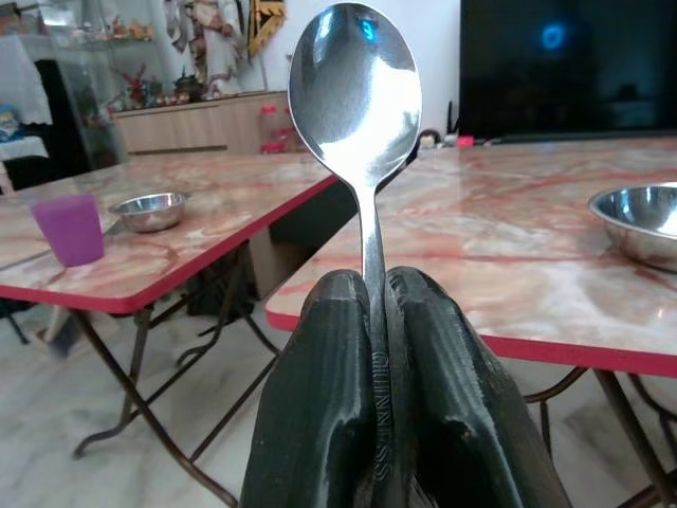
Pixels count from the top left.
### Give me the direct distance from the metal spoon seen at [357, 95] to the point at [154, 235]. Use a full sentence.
The distance of the metal spoon seen at [357, 95] from the point at [154, 235] is about 63.2 centimetres.

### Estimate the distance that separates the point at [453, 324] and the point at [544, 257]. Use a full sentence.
The point at [453, 324] and the point at [544, 257] sit about 41.4 centimetres from each other.

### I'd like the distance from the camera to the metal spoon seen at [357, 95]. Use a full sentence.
The metal spoon seen at [357, 95] lies at roughly 13.0 centimetres from the camera.

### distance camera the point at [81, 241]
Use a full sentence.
Relative to the camera, the point at [81, 241] sits at a depth of 59.9 centimetres.

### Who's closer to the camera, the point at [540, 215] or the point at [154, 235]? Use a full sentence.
Weighing the point at [540, 215] against the point at [154, 235] for camera distance, the nearer is the point at [540, 215].

